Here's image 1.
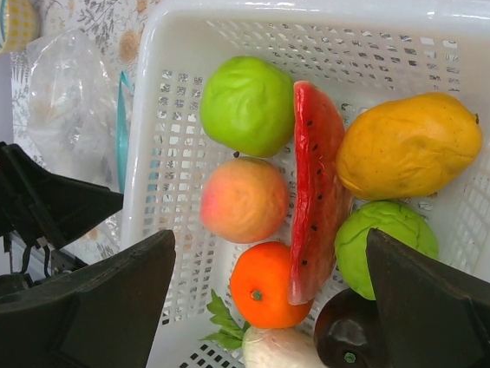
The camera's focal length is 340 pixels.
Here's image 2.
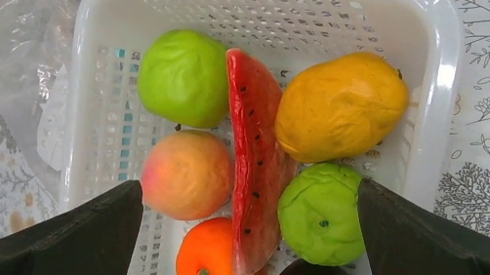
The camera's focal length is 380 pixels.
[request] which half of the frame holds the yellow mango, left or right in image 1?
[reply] right
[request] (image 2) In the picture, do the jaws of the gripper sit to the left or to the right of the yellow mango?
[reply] left
